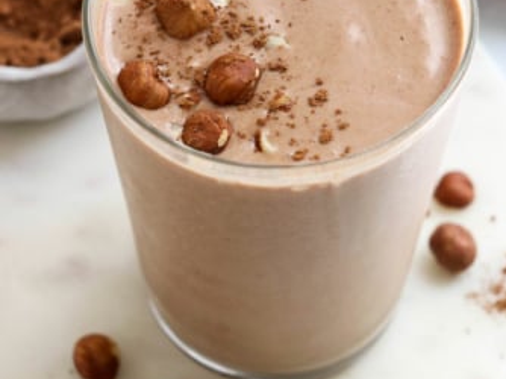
Checking: how far is the hazelnut on marble board seen at 96,358 from my camera right now, in mm? A rough figure will do.
Answer: 484 millimetres
What distance separates the chocolate smoothie from the camera, in mm? A rough figure will do.
Answer: 427 millimetres
distance camera the glass rim
Measure in mm. A rough figure will do.
Answer: 411 millimetres
What's the camera depth reading for the clear glass tumbler, in mm? A rough figure will do.
Answer: 430 millimetres
Estimate the camera's range to the hazelnut seen at 184,12. Measure in mm. A rough figure will do.
Answer: 437 millimetres
